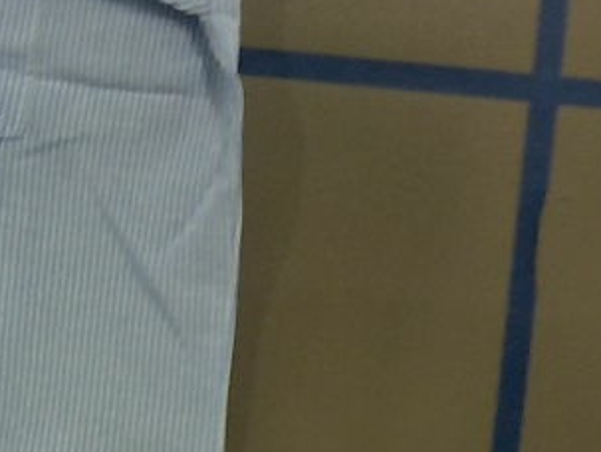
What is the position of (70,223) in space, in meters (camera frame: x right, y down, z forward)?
(-0.082, -0.001, 0.322)

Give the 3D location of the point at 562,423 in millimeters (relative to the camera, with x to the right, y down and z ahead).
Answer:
(91, 69, 324)

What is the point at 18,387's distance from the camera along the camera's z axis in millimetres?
313

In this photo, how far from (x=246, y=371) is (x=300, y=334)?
23 millimetres

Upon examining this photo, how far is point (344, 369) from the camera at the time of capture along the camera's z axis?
0.32 metres

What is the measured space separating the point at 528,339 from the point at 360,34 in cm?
12.2

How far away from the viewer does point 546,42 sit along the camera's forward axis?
1.101 feet

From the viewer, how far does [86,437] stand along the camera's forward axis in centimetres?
31.2

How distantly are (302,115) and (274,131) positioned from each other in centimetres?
1.1

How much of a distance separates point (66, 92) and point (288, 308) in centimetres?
11.0

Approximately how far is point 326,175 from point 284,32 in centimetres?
5.3

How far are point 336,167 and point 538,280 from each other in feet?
0.27

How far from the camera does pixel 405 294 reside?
0.33 m

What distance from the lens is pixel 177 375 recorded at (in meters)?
0.32

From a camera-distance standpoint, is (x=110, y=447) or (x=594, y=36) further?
(x=594, y=36)

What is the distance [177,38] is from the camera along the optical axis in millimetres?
329

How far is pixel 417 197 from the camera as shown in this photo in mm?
329

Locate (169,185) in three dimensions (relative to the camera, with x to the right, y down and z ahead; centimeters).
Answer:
(-4.6, -1.4, 32.3)

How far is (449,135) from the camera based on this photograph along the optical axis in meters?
0.33
